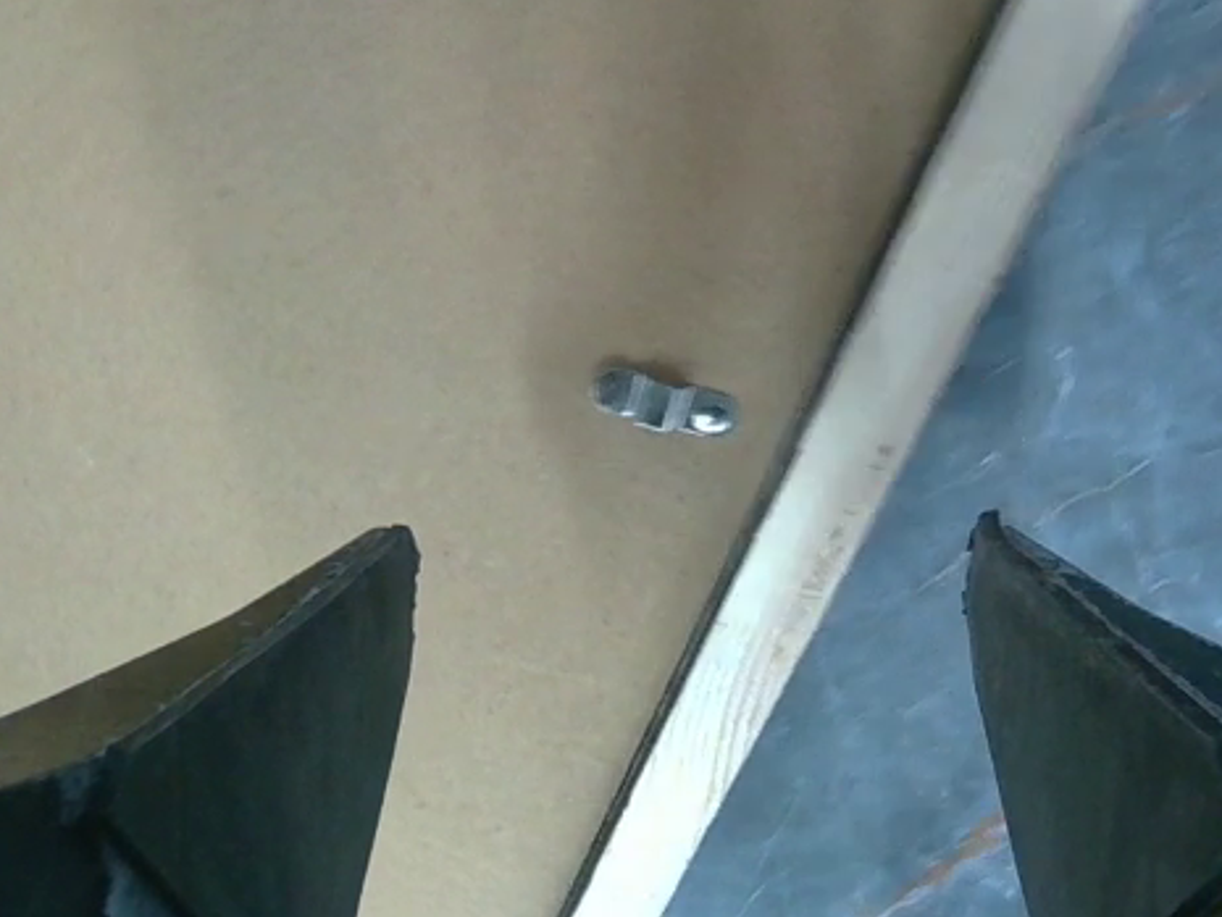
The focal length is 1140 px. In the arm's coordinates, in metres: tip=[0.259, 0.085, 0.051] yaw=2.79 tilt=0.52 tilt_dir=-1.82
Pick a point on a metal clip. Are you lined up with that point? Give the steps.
Metal clip: at (671, 405)
Going straight down, the gripper lands at: (707, 425)
Gap right in the picture ≈ -0.005 m
Gap up in the picture ≈ 0.003 m
Picture right, in the arm's axes = (cos(yaw), sin(yaw)) = (cos(2.79), sin(2.79)) = (-0.939, 0.344)
Picture up, in the arm's axes = (-sin(yaw), cos(yaw)) = (-0.344, -0.939)
Move = gap right × picture right + gap up × picture up = -0.005 × (-0.939, 0.344) + 0.003 × (-0.344, -0.939) = (0.004, -0.005) m
Goal = tip + move = (0.259, 0.085) + (0.004, -0.005) = (0.263, 0.080) m
Length of the move = √(0.004² + (-0.005)²) = 0.006 m
Lined up (within 0.02 m)? 0.006 < 0.02, so yes
